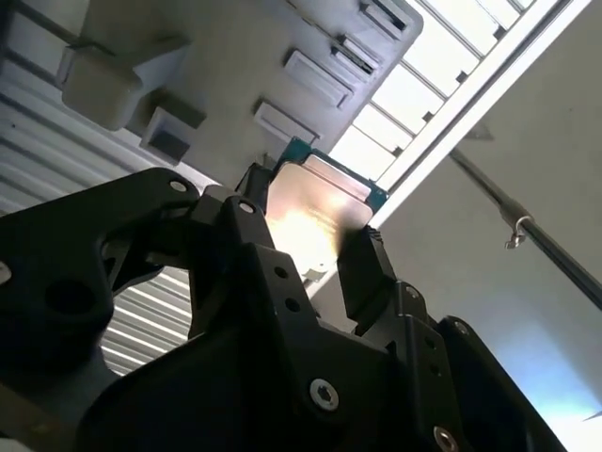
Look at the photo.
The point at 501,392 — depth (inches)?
3.6 inches

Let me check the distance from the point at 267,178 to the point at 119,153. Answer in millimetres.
264 millimetres

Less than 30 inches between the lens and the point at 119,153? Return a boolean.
true

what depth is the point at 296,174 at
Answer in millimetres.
135 millimetres

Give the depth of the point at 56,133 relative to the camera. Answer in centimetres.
33.3 centimetres

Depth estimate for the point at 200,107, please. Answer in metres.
0.316 metres

